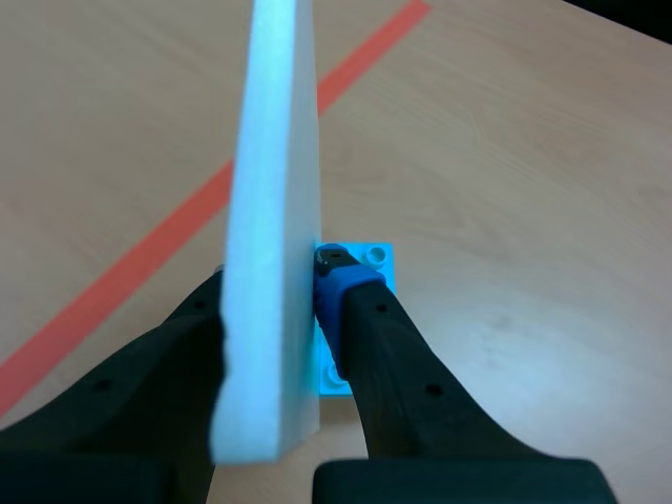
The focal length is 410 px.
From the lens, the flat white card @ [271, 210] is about 8.5 cm away.
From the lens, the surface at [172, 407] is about 7.2 cm away.
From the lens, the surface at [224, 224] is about 23.4 cm away.
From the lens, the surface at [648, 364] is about 21.4 cm away.
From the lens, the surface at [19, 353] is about 19.1 cm away.
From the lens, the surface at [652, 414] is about 20.2 cm away.
